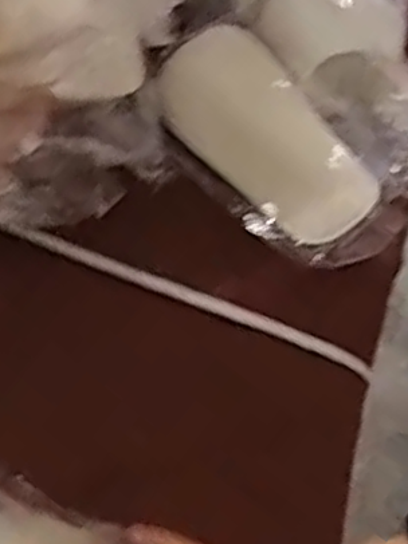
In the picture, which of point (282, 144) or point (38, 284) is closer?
point (38, 284)

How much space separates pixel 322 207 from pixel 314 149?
4.9 centimetres

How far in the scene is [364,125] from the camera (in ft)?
2.38

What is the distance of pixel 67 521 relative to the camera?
1.725 feet

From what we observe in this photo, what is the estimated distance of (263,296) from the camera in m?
0.68

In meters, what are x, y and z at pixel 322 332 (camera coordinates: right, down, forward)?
(0.089, 0.046, 0.678)

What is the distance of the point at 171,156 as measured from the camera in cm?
71.3

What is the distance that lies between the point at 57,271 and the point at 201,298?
112mm

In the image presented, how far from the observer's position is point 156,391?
0.65m

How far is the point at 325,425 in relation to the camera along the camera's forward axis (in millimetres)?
648

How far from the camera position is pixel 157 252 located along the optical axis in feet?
2.25

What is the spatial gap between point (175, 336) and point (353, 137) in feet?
0.72

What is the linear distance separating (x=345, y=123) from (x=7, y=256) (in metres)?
0.29

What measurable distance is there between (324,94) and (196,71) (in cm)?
10.6

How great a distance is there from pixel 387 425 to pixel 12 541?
1113 millimetres

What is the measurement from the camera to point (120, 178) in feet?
2.22

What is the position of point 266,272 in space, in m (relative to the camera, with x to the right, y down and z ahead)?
(0.047, 0.000, 0.684)

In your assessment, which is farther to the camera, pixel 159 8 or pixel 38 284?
pixel 159 8

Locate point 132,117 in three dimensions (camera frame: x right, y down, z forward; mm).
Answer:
(-59, -127, 720)

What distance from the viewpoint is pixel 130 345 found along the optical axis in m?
0.66
